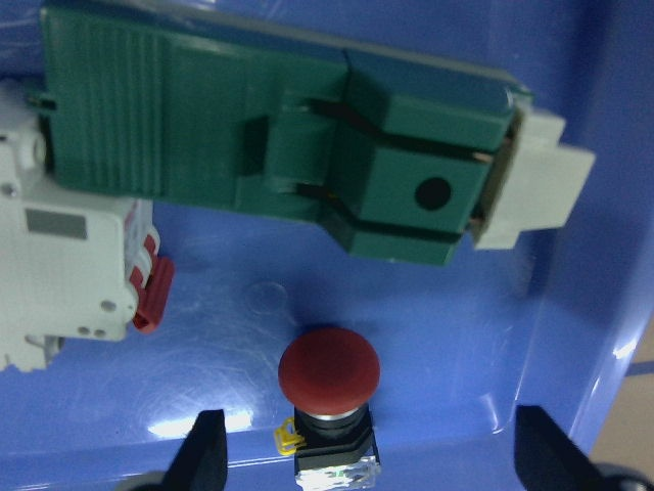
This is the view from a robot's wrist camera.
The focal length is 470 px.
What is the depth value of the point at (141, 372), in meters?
It's about 0.198 meters away.
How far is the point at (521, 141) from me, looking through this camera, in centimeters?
I'd say 10.9 centimeters.
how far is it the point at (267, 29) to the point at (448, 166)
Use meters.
Estimated: 0.055 meters.
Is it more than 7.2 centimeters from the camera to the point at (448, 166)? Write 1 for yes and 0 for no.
1
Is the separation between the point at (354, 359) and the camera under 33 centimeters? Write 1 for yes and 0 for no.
1
